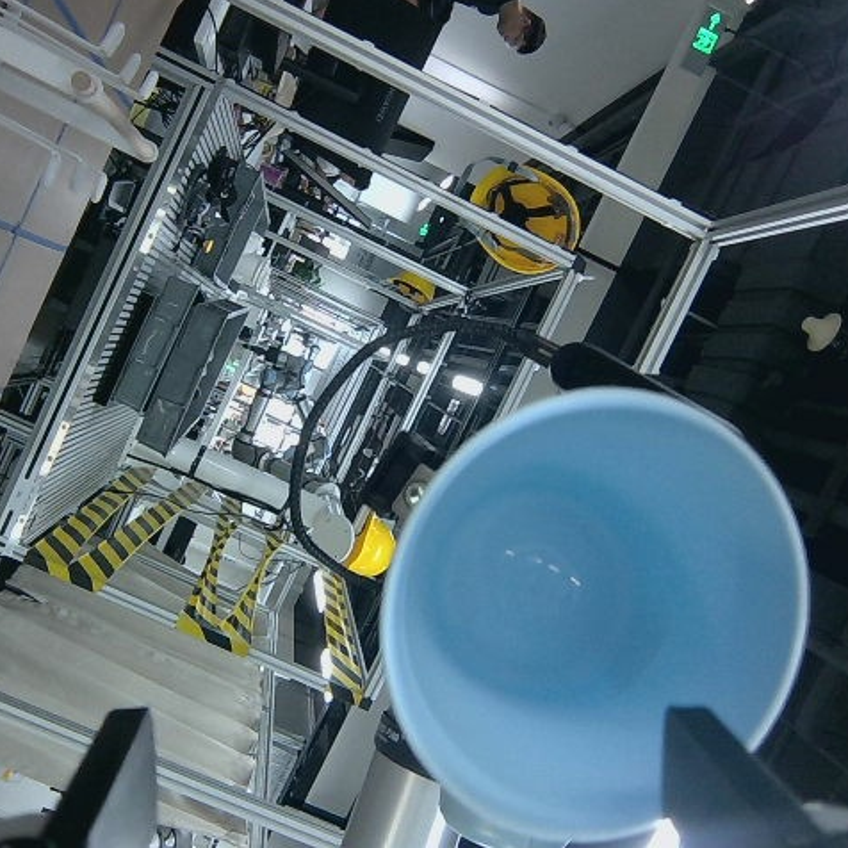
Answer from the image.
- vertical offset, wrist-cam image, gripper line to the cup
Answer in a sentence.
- To bring the jaws onto the cup vertically in the wrist view, the gripper should travel 1.4 cm up.
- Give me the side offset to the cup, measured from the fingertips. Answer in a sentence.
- Compared with the fingertips, the cup sits off to the side by 5.5 cm to the right.
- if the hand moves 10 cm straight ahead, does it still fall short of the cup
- Nope.
